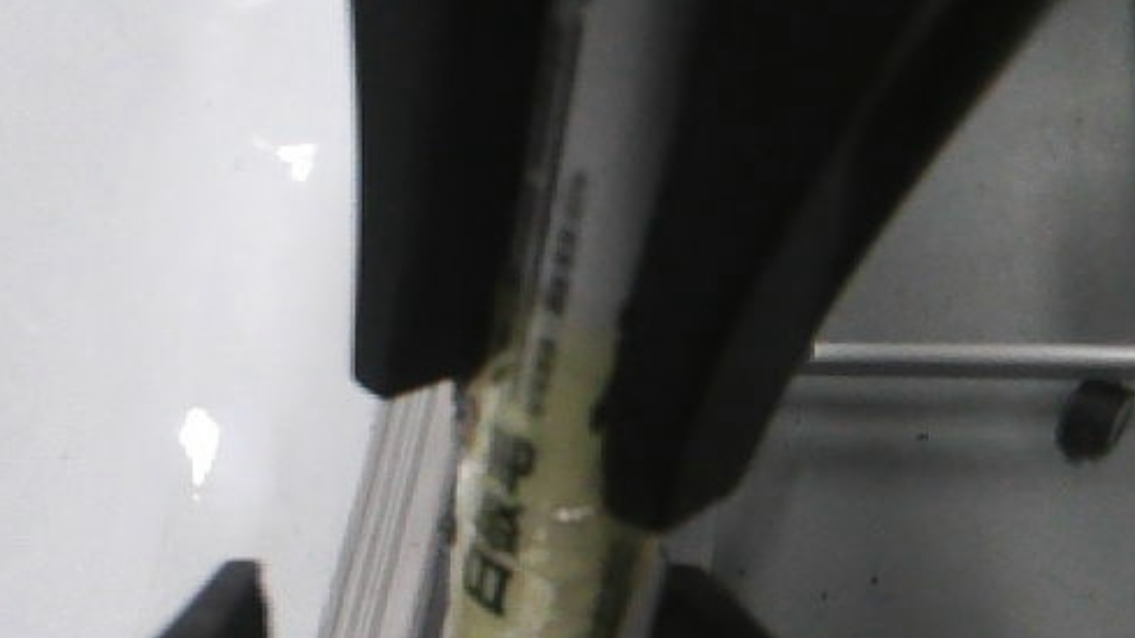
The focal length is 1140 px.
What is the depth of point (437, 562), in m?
0.224
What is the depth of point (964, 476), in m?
1.015
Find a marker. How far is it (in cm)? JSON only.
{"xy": [516, 602], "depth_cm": 10.0}
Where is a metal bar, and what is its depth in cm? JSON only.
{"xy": [943, 363], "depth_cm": 106.3}
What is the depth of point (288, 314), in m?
0.235
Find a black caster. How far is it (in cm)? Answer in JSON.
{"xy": [1099, 418], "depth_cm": 98.8}
